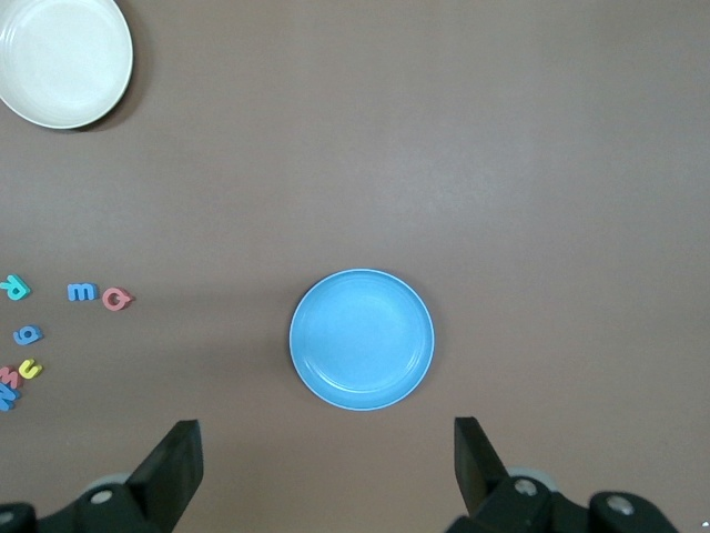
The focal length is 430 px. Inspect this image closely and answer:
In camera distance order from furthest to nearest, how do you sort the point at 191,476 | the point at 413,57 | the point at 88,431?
the point at 88,431 → the point at 413,57 → the point at 191,476

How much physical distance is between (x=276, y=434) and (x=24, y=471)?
38.4 centimetres

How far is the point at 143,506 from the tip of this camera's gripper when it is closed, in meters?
0.070

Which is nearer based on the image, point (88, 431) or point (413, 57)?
point (413, 57)

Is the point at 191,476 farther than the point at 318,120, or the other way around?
the point at 318,120

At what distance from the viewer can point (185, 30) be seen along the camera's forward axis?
1.877ft

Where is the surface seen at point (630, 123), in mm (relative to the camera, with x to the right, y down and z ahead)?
(368, -195, 573)

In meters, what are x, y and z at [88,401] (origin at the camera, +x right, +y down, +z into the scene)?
(-0.395, 0.195, 0.623)

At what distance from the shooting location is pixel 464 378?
61.0 cm

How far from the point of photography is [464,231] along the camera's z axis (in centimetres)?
59.1

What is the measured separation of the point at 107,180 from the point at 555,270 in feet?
2.084

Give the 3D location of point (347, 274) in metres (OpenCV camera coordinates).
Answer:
(-0.013, 0.009, 0.583)

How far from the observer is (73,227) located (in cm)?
59.9

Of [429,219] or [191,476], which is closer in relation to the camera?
[191,476]

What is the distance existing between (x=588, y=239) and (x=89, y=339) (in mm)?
720

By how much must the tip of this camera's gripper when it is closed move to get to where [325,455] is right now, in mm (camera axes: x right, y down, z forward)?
(-36, 214, 461)

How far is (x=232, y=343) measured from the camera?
2.006ft

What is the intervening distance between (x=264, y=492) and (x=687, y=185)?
0.738m

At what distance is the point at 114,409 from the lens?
624mm

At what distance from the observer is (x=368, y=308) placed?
597 mm

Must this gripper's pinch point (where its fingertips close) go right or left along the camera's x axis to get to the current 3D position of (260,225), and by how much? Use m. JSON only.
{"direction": "left", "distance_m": 0.124}

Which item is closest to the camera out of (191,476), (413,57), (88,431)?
(191,476)

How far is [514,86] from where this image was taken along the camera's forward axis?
572mm

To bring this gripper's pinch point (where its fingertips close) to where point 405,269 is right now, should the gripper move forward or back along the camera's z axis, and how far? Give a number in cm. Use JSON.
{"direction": "forward", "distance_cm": 43.3}

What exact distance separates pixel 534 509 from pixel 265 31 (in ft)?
2.047

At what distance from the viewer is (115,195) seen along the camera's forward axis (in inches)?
23.40

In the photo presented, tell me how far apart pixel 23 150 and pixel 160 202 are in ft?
0.664
